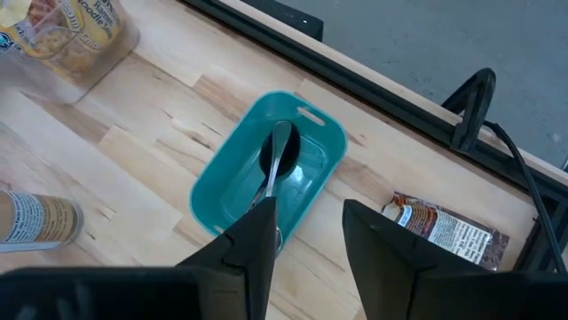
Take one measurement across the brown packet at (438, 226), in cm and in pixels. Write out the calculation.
Actual size ≈ 12.6 cm
Edges: (385, 204), (501, 253)
Apparent size = √((501 − 385)² + (253 − 204)²) = 126 px
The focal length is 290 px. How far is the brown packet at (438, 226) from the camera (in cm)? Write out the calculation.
Depth = focal length × actual size / apparent size = 290 × 12.6 / 126 = 29.0 cm
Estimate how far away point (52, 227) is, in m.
0.296
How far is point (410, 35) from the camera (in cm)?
132.4
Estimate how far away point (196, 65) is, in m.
0.377
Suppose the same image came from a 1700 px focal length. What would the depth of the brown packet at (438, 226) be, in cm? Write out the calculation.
Depth = focal length × actual size / apparent size = 1700 × 12.6 / 126 = 170.0 cm
